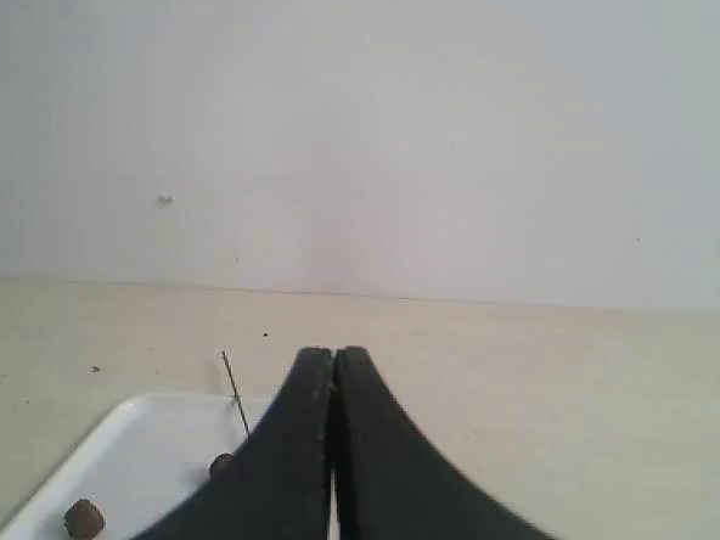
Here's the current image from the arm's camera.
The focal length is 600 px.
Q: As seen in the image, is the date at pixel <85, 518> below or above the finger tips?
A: below
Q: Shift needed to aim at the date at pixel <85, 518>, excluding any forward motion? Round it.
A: left: 6 inches / down: 9 inches
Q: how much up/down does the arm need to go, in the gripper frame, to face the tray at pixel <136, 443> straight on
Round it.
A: down: 10 inches
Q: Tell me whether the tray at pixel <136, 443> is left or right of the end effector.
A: left
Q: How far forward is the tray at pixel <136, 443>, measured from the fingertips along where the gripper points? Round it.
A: 11 inches
